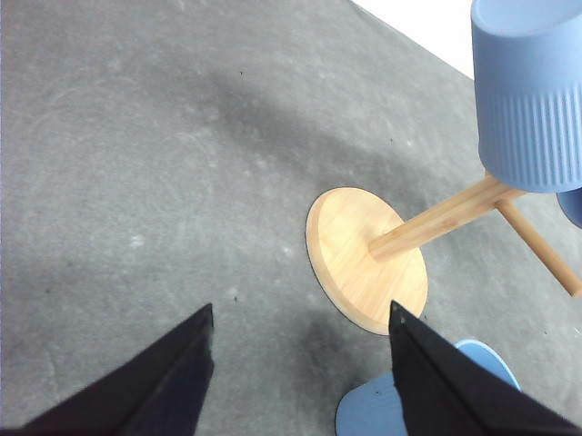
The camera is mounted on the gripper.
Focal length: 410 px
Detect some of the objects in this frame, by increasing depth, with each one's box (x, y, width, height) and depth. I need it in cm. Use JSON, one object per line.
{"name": "blue ribbed cup", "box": [471, 0, 111, 193], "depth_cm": 18.5}
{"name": "wooden mug rack", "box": [306, 173, 276, 162], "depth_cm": 39.2}

